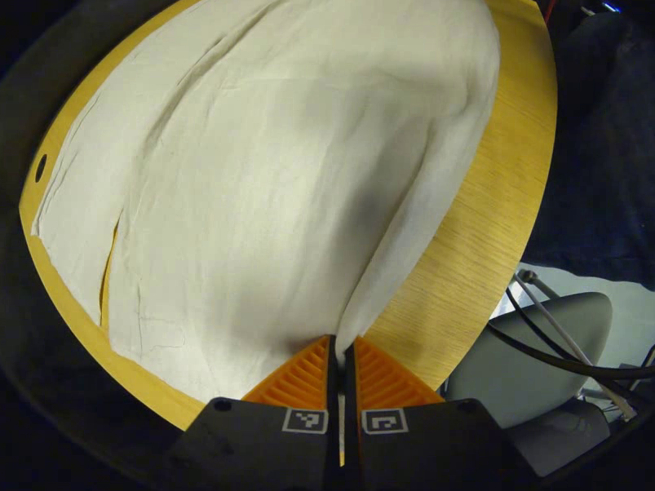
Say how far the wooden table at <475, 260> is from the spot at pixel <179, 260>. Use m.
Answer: 0.172 meters.
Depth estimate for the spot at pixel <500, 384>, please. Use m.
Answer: 0.349 meters.
